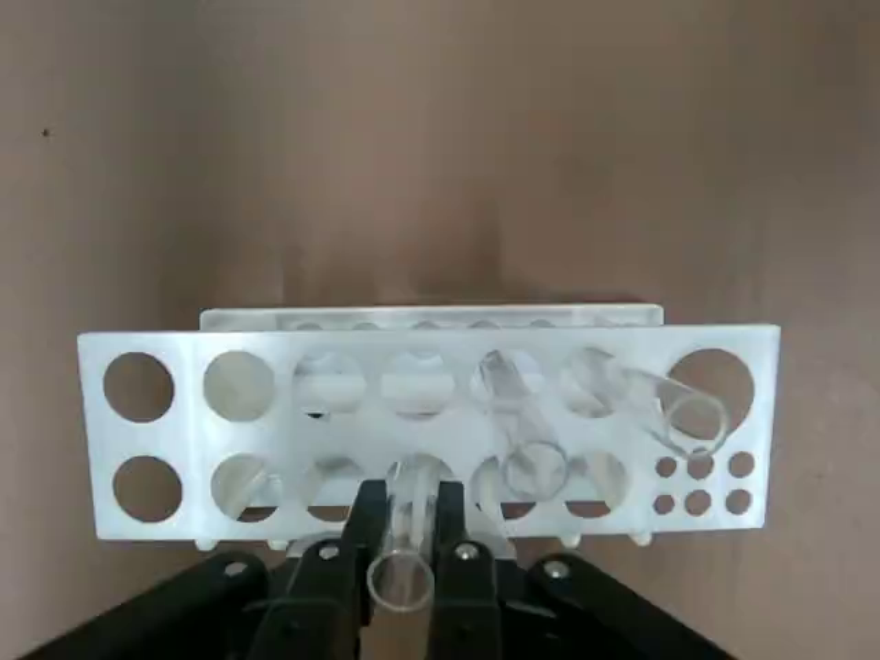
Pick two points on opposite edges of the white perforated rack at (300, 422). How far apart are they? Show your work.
True span ≈ 22.1 cm
Edges: (86, 429), (771, 422)
Span in the image = √((771 − 86)² + (429 − 422)²) = 685 px
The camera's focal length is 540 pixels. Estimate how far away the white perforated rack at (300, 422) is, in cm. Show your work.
Depth = focal length × true span / span in the image = 540 × 22.1 / 685 = 17.4 cm
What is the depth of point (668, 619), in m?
0.089
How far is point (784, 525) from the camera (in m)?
0.278
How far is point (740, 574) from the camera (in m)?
0.282
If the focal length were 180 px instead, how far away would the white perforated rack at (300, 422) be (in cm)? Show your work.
Depth = focal length × true span / span in the image = 180 × 22.1 / 685 = 5.8 cm
